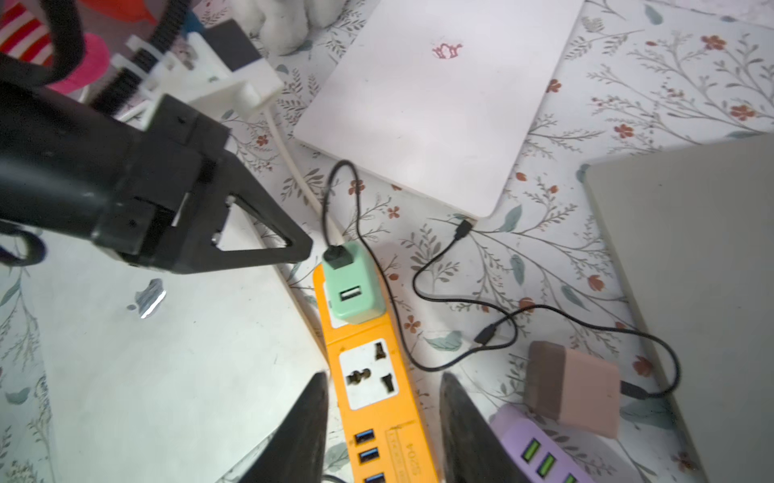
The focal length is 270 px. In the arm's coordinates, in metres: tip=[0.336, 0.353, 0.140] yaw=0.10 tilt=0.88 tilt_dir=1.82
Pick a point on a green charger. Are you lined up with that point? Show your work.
Green charger: at (353, 288)
Where the gripper would land if it went straight down: (408, 377)
Error right in the image ~ -0.027 m
Error up in the image ~ 0.045 m
Image right, in the arm's axes = (cos(yaw), sin(yaw)) = (cos(0.10), sin(0.10)) = (0.995, 0.100)
Image up, in the arm's axes = (-sin(yaw), cos(yaw)) = (-0.100, 0.995)
Move = error right * image right + error up * image up = -0.027 * (0.995, 0.100) + 0.045 * (-0.100, 0.995) = (-0.031, 0.042) m
Goal = tip + move = (0.336, 0.353) + (-0.031, 0.042) = (0.305, 0.395) m
Distance to move = sqrt((-0.031)**2 + 0.042**2) = 0.052 m
Lined up (within 0.02 m)? 0.052 >= 0.02, so no
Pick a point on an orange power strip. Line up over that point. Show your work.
Orange power strip: at (363, 333)
Where the gripper would land if it went straight down: (408, 377)
Error right in the image ~ -0.032 m
Error up in the image ~ 0.026 m
Image right, in the arm's axes = (cos(yaw), sin(yaw)) = (cos(0.10), sin(0.10)) = (0.995, 0.100)
Image up, in the arm's axes = (-sin(yaw), cos(yaw)) = (-0.100, 0.995)
Move = error right * image right + error up * image up = -0.032 * (0.995, 0.100) + 0.026 * (-0.100, 0.995) = (-0.034, 0.023) m
Goal = tip + move = (0.336, 0.353) + (-0.034, 0.023) = (0.302, 0.376) m
Distance to move = sqrt((-0.034)**2 + 0.023**2) = 0.041 m
Already lined up (within 0.02 m)? 0.041 >= 0.02, so no
